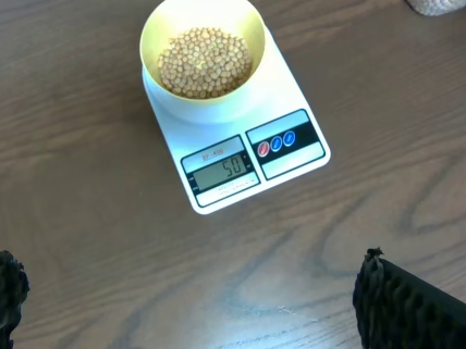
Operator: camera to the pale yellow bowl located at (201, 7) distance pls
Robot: 0.356 meters
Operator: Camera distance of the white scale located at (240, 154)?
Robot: 0.363 meters
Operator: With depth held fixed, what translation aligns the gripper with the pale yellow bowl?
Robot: Right: 0.009 meters, up: 0.048 meters
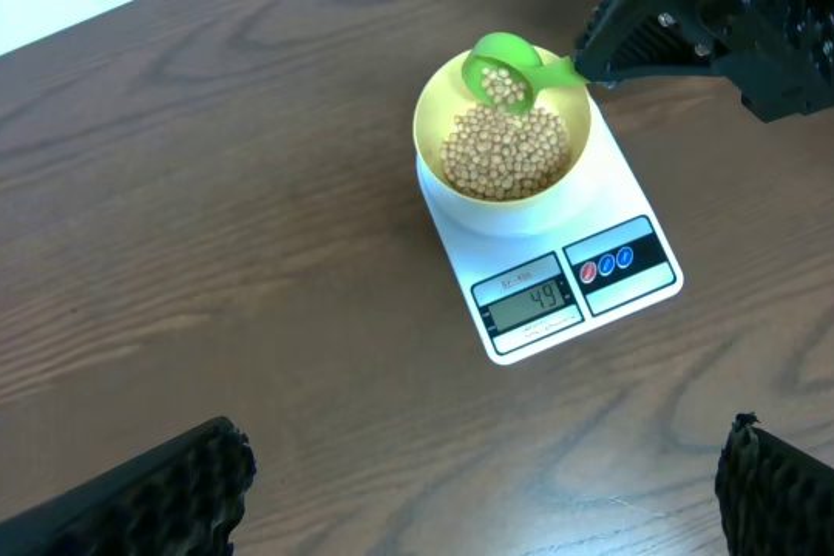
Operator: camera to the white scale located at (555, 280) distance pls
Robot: 0.363 meters
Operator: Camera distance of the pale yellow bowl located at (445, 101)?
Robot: 0.358 meters
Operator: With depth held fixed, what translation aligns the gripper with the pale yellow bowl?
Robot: Left: 0.031 meters, up: 0.028 meters
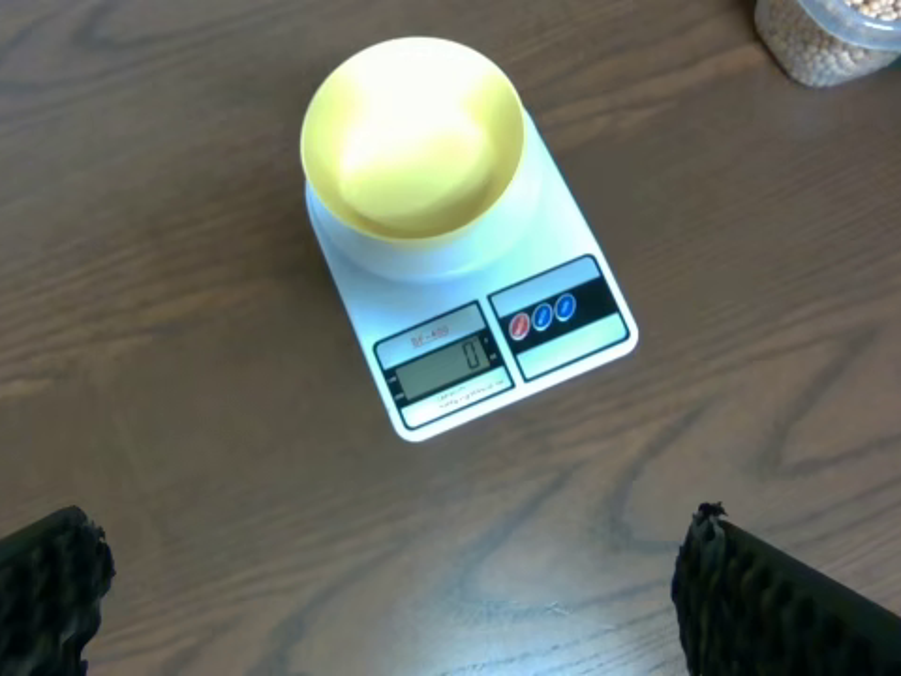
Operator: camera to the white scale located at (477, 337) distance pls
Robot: 0.356 meters
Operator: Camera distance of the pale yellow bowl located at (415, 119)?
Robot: 0.364 meters
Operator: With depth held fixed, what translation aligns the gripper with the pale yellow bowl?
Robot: Right: 0.011 meters, up: 0.029 meters
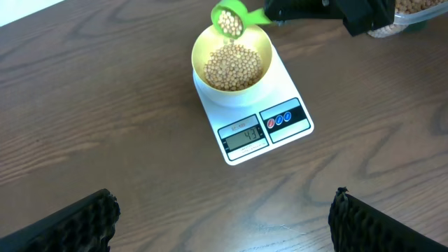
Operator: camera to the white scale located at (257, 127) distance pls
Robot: 0.363 meters
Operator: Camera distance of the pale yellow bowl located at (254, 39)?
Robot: 0.354 meters
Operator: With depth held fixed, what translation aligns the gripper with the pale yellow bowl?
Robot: Right: 0.045 meters, up: 0.038 meters
